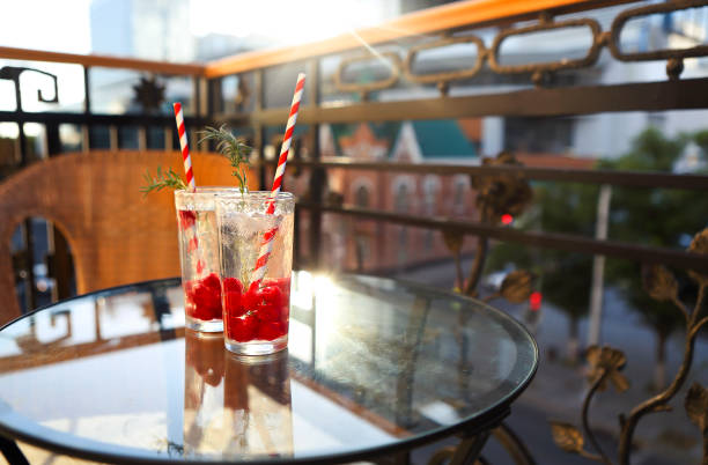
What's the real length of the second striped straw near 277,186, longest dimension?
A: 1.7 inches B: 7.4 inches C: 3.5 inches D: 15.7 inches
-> B
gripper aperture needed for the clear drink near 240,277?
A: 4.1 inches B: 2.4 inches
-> B
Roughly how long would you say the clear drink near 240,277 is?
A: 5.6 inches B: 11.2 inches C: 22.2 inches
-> A
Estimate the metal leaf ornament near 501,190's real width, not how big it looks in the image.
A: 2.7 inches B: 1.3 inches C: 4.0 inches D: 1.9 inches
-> C
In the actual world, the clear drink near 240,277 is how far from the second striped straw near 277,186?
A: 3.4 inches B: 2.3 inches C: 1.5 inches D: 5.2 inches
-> A
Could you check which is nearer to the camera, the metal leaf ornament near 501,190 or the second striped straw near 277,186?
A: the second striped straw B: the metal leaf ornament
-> A
